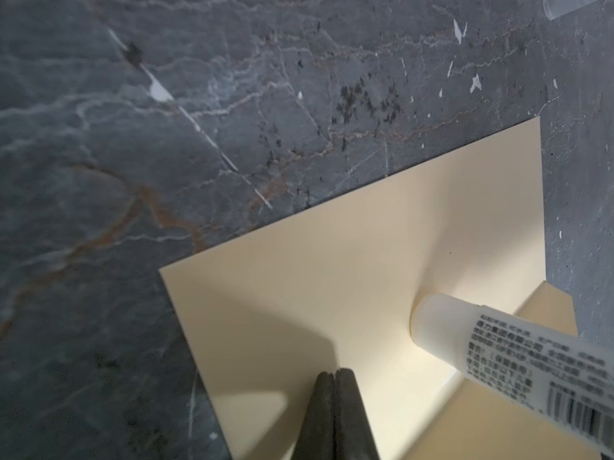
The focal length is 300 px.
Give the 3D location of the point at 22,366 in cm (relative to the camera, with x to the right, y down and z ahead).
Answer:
(-5.2, 2.4, 6.1)

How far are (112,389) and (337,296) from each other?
0.060 meters

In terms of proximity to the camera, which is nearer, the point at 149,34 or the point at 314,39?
the point at 149,34

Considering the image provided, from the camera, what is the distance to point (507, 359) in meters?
0.088

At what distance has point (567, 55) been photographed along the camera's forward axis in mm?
199

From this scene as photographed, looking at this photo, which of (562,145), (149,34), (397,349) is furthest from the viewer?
(562,145)

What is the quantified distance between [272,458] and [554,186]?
9.46 inches

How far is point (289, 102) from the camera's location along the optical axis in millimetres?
85

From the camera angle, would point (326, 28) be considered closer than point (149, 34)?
No

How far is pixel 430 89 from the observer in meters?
0.117

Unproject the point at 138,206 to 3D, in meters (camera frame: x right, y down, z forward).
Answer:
(-0.036, -0.005, 0.068)

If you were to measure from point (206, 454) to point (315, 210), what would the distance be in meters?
0.067

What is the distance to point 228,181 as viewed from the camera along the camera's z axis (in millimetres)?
78

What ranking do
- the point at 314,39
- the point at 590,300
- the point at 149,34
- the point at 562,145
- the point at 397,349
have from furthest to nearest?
the point at 590,300
the point at 562,145
the point at 397,349
the point at 314,39
the point at 149,34

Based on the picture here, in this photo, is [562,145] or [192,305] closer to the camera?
[192,305]

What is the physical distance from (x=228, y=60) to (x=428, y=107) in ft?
0.270

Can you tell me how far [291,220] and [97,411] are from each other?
5.8 centimetres

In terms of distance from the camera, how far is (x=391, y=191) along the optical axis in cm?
10.9

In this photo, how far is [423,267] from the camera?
4.78 inches

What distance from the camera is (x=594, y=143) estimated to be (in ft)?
0.823

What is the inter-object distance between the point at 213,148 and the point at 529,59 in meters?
0.198

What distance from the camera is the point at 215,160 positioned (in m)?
0.076

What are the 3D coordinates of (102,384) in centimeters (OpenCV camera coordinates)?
(-4.3, 3.0, 6.8)
